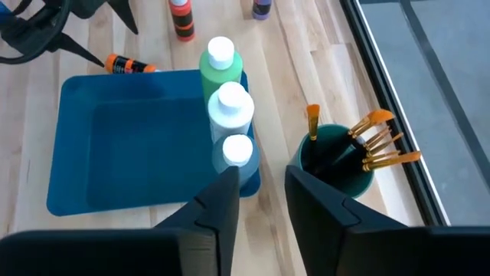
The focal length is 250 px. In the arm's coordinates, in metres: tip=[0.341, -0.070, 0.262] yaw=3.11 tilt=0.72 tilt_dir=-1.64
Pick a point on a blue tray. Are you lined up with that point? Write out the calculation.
Blue tray: at (132, 154)
Spot straight below the gripper: (244, 215)
Error right in the image ~ -0.172 m
Error up in the image ~ 0.086 m
Image right, in the arm's axes = (cos(yaw), sin(yaw)) = (cos(3.11), sin(3.11)) = (-1.000, 0.032)
Image up, in the arm's axes = (-sin(yaw), cos(yaw)) = (-0.032, -1.000)
Move = error right * image right + error up * image up = -0.172 * (-1.000, 0.032) + 0.086 * (-0.032, -1.000) = (0.169, -0.092) m
Goal = tip + move = (0.341, -0.070) + (0.169, -0.092) = (0.510, -0.162) m
Length of the move = sqrt(0.169**2 + (-0.092)**2) = 0.192 m
Lined up (within 0.02 m)? 0.192 >= 0.02, so no
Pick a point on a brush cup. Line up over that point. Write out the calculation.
Brush cup: at (353, 184)
Spot straight below the gripper: (244, 215)
Error right in the image ~ 0.121 m
Error up in the image ~ 0.029 m
Image right, in the arm's axes = (cos(yaw), sin(yaw)) = (cos(3.11), sin(3.11)) = (-1.000, 0.032)
Image up, in the arm's axes = (-sin(yaw), cos(yaw)) = (-0.032, -1.000)
Move = error right * image right + error up * image up = 0.121 * (-1.000, 0.032) + 0.029 * (-0.032, -1.000) = (-0.122, -0.025) m
Goal = tip + move = (0.341, -0.070) + (-0.122, -0.025) = (0.219, -0.095) m
Length of the move = sqrt((-0.122)**2 + (-0.025)**2) = 0.125 m
Already lined up (within 0.02 m)? 0.125 >= 0.02, so no
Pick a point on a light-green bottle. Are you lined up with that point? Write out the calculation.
Light-green bottle: at (220, 62)
Spot straight below the gripper: (244, 215)
Error right in the image ~ -0.032 m
Error up in the image ~ 0.141 m
Image right, in the arm's axes = (cos(yaw), sin(yaw)) = (cos(3.11), sin(3.11)) = (-1.000, 0.032)
Image up, in the arm's axes = (-sin(yaw), cos(yaw)) = (-0.032, -1.000)
Move = error right * image right + error up * image up = -0.032 * (-1.000, 0.032) + 0.141 * (-0.032, -1.000) = (0.027, -0.142) m
Goal = tip + move = (0.341, -0.070) + (0.027, -0.142) = (0.368, -0.212) m
Length of the move = sqrt(0.027**2 + (-0.142)**2) = 0.145 m
Lined up (within 0.02 m)? 0.145 >= 0.02, so no
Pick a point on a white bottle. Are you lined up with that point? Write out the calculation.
White bottle: at (230, 104)
Spot straight below the gripper: (244, 215)
Error right in the image ~ -0.020 m
Error up in the image ~ 0.090 m
Image right, in the arm's axes = (cos(yaw), sin(yaw)) = (cos(3.11), sin(3.11)) = (-1.000, 0.032)
Image up, in the arm's axes = (-sin(yaw), cos(yaw)) = (-0.032, -1.000)
Move = error right * image right + error up * image up = -0.020 * (-1.000, 0.032) + 0.090 * (-0.032, -1.000) = (0.017, -0.091) m
Goal = tip + move = (0.341, -0.070) + (0.017, -0.091) = (0.358, -0.161) m
Length of the move = sqrt(0.017**2 + (-0.091)**2) = 0.093 m
Lined up (within 0.02 m)? 0.093 >= 0.02, so no
